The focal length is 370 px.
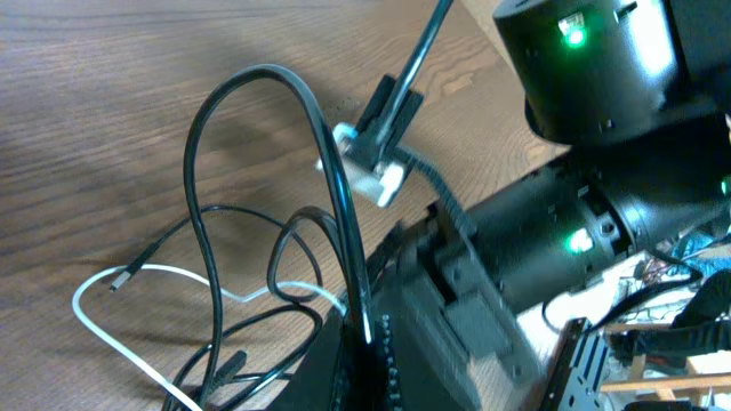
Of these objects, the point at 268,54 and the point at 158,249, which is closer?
the point at 158,249

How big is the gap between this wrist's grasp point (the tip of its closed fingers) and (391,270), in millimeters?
59

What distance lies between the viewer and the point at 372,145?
172 mm

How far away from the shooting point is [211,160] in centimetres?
34.1

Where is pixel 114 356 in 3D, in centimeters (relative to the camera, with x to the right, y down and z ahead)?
(-17.0, 10.1, 24.6)

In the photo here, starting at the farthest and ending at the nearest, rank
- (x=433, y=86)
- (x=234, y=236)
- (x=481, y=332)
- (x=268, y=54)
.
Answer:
(x=433, y=86) > (x=268, y=54) > (x=234, y=236) > (x=481, y=332)

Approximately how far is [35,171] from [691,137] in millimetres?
384

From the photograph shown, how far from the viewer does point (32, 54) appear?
0.960 ft

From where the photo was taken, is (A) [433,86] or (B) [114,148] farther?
(A) [433,86]

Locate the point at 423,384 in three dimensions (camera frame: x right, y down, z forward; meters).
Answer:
(0.009, 0.029, 0.061)

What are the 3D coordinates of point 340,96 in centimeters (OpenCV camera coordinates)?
(-3.5, -14.0, 47.3)

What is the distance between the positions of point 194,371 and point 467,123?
52.3 centimetres

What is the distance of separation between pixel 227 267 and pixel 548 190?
0.832 ft

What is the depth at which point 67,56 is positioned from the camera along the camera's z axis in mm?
307

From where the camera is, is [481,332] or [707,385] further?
[707,385]

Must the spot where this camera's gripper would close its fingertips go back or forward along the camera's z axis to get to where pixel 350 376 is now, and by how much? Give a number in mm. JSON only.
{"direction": "back", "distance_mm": 17}

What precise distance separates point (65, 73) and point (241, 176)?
159 millimetres

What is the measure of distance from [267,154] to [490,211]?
0.875 ft

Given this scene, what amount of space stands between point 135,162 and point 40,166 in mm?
59

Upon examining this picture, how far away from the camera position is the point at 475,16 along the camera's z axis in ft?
2.576

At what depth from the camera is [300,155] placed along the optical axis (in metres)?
0.400

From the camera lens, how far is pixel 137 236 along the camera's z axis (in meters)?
0.282

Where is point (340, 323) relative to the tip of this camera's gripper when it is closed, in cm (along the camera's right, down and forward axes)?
(-0.5, -0.6, -0.8)

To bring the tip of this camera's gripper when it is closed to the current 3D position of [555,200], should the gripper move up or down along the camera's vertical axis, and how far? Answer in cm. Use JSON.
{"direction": "up", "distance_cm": 3.6}

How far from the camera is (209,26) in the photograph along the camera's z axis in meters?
0.402

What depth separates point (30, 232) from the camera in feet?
0.812

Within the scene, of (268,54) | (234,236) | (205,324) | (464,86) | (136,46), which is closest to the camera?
(205,324)
